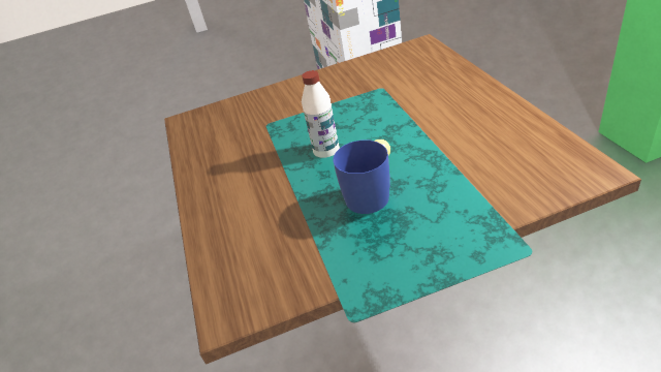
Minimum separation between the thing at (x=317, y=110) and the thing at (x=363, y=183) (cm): 10.8
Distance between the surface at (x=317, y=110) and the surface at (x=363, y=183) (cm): 19.8
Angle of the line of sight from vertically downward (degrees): 51
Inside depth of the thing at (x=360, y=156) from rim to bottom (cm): 8.8
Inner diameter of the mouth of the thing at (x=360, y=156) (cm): 8.7
